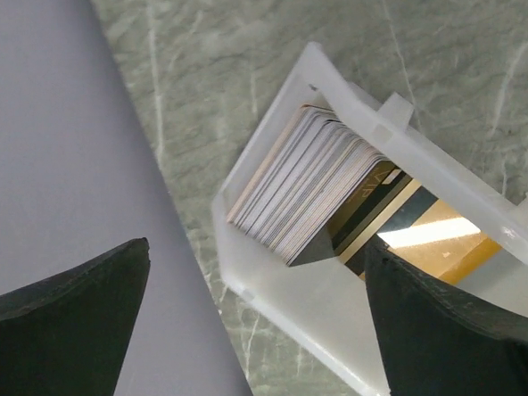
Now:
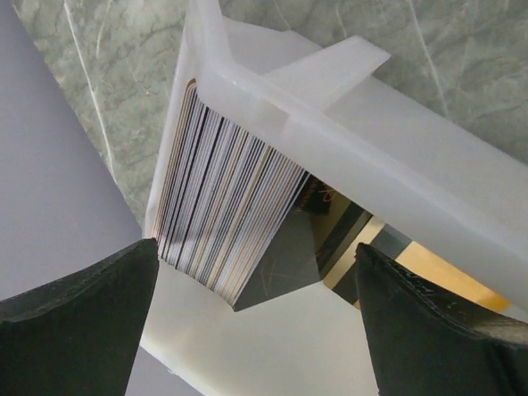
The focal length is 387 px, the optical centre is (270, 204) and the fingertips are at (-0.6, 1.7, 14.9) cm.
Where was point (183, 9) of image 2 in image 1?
[247, 45]
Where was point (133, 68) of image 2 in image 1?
[198, 81]
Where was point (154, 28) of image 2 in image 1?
[222, 55]
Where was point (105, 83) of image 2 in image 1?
[171, 90]
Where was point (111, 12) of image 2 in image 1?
[190, 40]
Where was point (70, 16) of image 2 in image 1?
[152, 39]
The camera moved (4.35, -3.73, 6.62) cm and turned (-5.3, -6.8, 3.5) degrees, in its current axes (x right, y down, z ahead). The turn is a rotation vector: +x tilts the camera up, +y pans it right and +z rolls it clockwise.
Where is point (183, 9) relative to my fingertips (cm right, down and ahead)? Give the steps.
Match in image 1: (247, 45)
Lens distortion: small
Without the rotation = (247, 45) rotated by (5.3, 6.8, -3.5) degrees = (282, 2)
Shift in x = 282 − 183 = 99 px
Pixels from centre = 282 − 270 = 12 px
Depth = (focal length × move right − pixels from centre × move ahead) / shift = (387 × 4.35 − 12 × 6.62) / 99 = (1683.45 − 79.44) / 99 = 1604.01 / 99 = 16.2 cm
Right of the camera = (x − centre x) × depth / focal length = (183 − 270) × 16.2 / 387 = -3.6 cm
Down from the camera = (y − centre y) × depth / focal length = (9 − 204) × 16.2 / 387 = -8.2 cm
Offset = (right, down, depth) − fingertips = (-3.6, -8.2, 16.2) − (-0.6, 1.7, 14.9) = (-3.0, -9.9, 1.3) cm
Between the fingers? no
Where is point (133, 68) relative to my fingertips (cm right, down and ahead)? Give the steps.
Match in image 1: (198, 81)
Lens distortion: small
Without the rotation = (198, 81) rotated by (5.3, 6.8, -3.5) degrees = (235, 46)
Shift in x = 235 − 133 = 102 px
Pixels from centre = 235 − 270 = -35 px
Depth = (focal length × move right − pixels from centre × move ahead) / shift = (387 × 4.35 − (-35) × 6.62) / 102 = (1683.45 − (-231.7)) / 102 = 1915.15 / 102 = 18.8 cm
Right of the camera = (x − centre x) × depth / focal length = (133 − 270) × 18.8 / 387 = -6.7 cm
Down from the camera = (y − centre y) × depth / focal length = (68 − 204) × 18.8 / 387 = -6.6 cm
Offset = (right, down, depth) − fingertips = (-6.7, -6.6, 18.8) − (-0.6, 1.7, 14.9) = (-6.1, -8.3, 3.9) cm
Between the fingers? no
